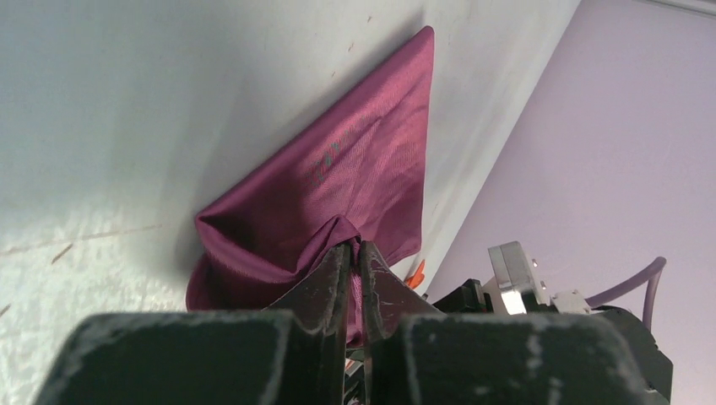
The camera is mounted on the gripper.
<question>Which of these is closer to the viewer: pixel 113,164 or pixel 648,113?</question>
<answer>pixel 113,164</answer>
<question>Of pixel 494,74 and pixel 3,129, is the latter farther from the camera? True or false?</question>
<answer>False</answer>
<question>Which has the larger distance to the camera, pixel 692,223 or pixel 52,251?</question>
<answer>pixel 692,223</answer>
